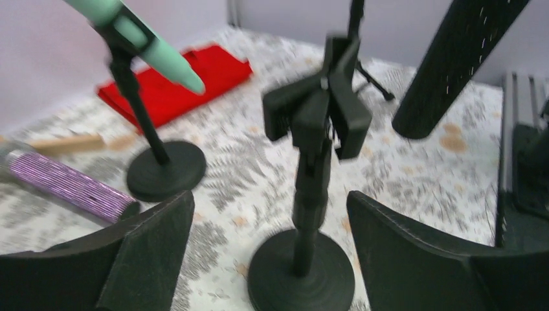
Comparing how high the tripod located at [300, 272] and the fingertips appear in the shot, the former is lower.
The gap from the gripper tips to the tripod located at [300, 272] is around 15 centimeters.
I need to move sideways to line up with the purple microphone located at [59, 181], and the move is 27 centimeters left.
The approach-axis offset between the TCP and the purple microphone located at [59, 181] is 12 centimeters.
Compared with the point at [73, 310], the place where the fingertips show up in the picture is higher.
